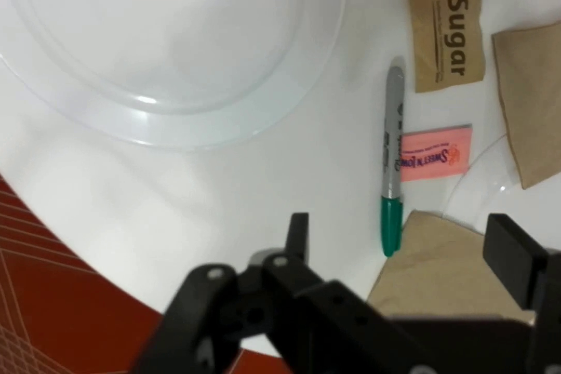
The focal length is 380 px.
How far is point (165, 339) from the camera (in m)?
0.086
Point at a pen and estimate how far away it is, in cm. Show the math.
Location: (391, 195)
Edges: (390, 256), (397, 66)
Span in pixels = √((397 − 390)² + (256 − 66)²) = 190 px
True span ≈ 13.7 cm
Depth = focal length × true span / span in pixels = 380 × 13.7 / 190 = 27.4 cm
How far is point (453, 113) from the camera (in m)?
0.257
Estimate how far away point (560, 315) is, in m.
0.087
